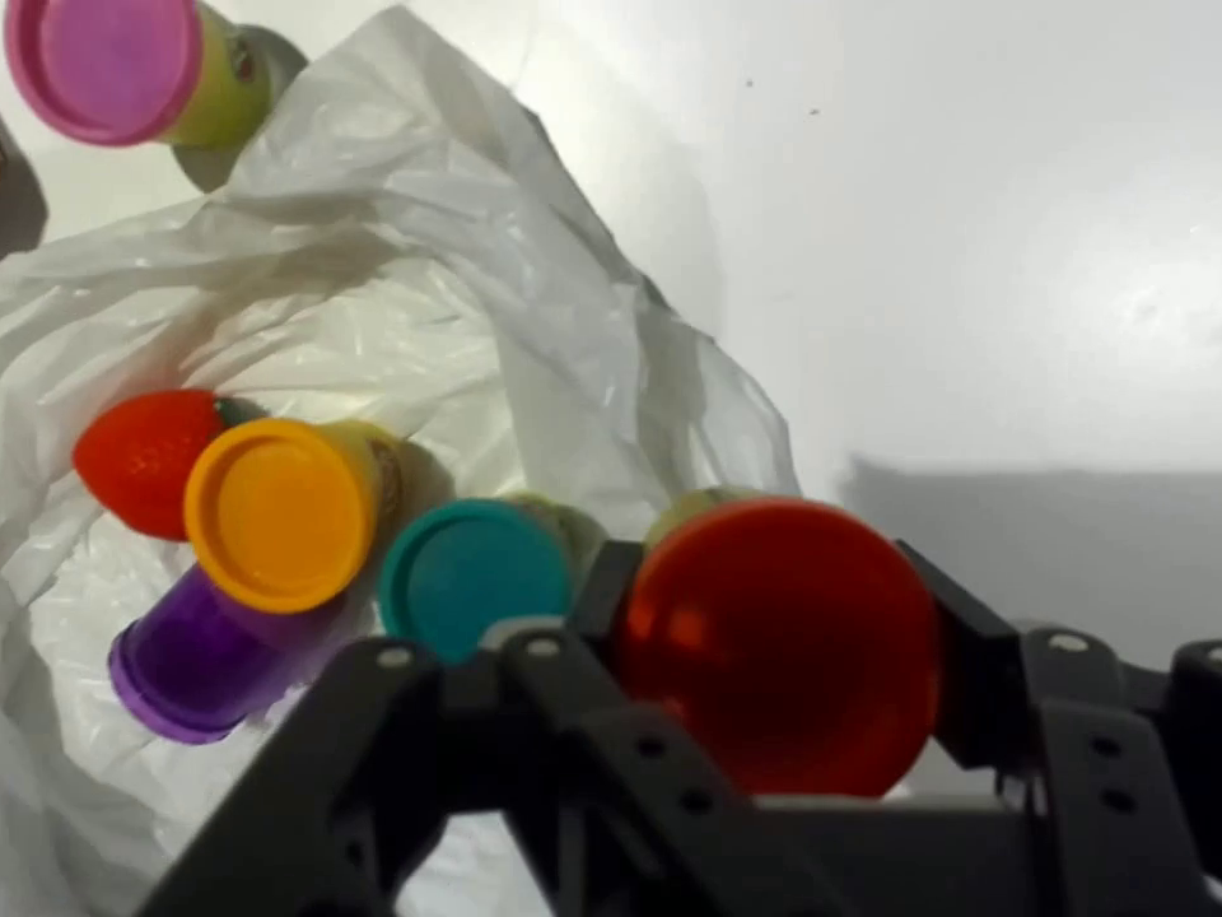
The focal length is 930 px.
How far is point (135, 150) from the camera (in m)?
0.292
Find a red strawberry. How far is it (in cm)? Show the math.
Pixel: (140, 447)
Edges: (121, 520), (164, 391)
Size in the image = √((164 − 121)² + (520 − 391)²) = 136 px
True size ≈ 3.9 cm
Distance = focal length × true size / size in the image = 930 × 3.9 / 136 = 26.7 cm
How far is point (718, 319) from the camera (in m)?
0.271
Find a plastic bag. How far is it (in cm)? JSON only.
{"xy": [395, 284], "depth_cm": 28.0}
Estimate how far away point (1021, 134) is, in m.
0.250
